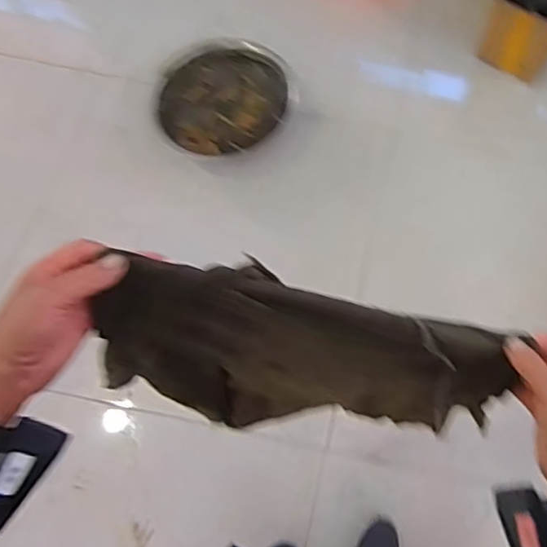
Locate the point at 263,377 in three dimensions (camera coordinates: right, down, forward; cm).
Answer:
(-0.5, 11.7, 67.5)

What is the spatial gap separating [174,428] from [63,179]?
0.61 m

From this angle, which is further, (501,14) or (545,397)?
(501,14)

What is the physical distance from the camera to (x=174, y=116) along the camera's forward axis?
1.41 meters

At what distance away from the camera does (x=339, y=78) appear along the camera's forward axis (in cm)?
152.3

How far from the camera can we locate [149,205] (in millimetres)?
1433

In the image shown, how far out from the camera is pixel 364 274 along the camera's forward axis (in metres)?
1.40

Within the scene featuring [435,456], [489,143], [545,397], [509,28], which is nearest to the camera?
[545,397]

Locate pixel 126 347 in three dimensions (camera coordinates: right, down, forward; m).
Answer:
(-0.116, 0.058, 0.505)

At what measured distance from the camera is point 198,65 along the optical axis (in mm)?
1533

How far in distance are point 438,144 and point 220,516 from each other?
3.419 feet

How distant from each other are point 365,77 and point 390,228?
0.45 metres

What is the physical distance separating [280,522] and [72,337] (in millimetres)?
1022

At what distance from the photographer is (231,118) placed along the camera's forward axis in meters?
1.42

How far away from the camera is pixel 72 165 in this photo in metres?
1.36

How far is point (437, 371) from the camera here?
1.681ft

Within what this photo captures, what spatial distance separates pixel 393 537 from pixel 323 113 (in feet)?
3.41

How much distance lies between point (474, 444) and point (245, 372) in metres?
0.71

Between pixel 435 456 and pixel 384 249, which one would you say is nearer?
pixel 435 456

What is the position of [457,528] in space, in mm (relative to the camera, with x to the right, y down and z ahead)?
(381, 514, 1146)

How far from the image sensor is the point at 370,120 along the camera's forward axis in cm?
148.9

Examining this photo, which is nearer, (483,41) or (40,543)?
(40,543)

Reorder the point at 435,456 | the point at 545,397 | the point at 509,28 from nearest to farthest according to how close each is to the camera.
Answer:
the point at 545,397, the point at 435,456, the point at 509,28
